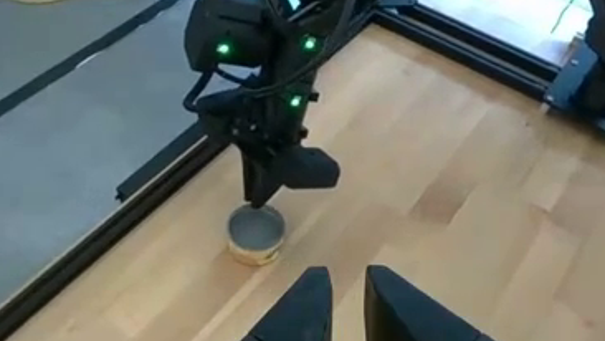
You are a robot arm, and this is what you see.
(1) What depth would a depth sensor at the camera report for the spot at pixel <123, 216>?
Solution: The scene depth at the spot at pixel <123, 216> is 616 mm.
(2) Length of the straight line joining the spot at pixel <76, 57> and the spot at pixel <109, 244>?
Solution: Measured in 3D, the distance from the spot at pixel <76, 57> to the spot at pixel <109, 244> is 1700 mm.
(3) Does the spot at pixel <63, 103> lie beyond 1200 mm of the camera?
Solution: yes
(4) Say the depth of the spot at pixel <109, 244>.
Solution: The spot at pixel <109, 244> has a depth from the camera of 600 mm.
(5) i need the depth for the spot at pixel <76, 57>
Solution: The z-distance from the camera to the spot at pixel <76, 57> is 2078 mm.
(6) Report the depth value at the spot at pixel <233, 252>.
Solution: In this image, the depth of the spot at pixel <233, 252> is roughly 599 mm.
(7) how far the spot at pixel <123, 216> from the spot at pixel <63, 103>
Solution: Between the spot at pixel <123, 216> and the spot at pixel <63, 103>, the distance is 1480 mm.
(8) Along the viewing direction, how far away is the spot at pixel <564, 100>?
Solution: Seen from the camera, the spot at pixel <564, 100> lies at a depth of 787 mm.
